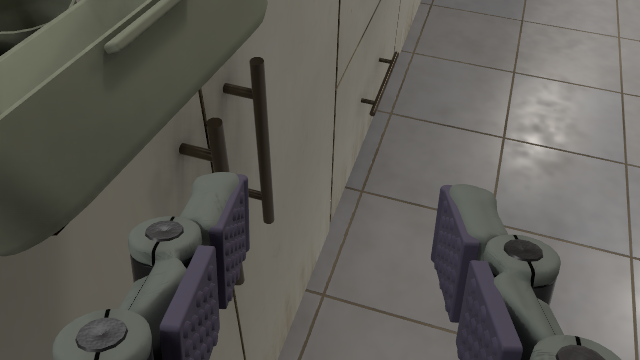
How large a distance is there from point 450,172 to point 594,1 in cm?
103.6

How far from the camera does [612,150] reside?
148.9 cm

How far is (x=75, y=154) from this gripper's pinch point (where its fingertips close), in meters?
0.075

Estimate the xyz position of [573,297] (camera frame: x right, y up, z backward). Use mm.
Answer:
(514, -238, -1186)

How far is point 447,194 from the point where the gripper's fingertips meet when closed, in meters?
0.030

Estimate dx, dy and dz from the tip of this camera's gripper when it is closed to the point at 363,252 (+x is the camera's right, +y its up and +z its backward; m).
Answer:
(0.089, -0.139, -1.117)

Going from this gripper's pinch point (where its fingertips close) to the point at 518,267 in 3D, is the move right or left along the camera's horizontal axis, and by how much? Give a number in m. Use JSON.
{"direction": "right", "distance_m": 0.034}

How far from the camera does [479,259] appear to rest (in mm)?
127

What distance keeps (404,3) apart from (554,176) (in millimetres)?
566

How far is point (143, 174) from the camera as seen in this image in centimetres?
40.3

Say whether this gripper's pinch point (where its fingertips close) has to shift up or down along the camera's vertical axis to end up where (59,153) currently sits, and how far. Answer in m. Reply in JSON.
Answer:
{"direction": "up", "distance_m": 0.024}

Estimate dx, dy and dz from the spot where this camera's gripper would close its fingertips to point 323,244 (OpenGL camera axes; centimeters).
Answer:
(0.2, -11.1, -102.2)

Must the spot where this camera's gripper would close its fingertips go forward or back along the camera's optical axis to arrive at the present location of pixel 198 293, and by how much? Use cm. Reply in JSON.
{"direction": "back", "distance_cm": 3.1}

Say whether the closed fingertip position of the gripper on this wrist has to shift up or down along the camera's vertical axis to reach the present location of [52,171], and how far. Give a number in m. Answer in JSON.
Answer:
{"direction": "up", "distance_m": 0.019}

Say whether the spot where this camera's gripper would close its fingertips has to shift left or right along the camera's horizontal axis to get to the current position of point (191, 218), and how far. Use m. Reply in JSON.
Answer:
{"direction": "left", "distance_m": 0.033}

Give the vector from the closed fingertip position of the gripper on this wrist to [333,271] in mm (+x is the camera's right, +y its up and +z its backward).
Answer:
(23, -174, -1083)

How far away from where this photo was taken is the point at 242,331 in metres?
0.739

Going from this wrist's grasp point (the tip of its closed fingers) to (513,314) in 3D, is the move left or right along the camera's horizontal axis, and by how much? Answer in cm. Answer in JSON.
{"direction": "right", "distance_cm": 3.0}

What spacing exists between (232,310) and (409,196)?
768 millimetres

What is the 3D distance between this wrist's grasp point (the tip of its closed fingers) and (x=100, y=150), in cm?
7.3
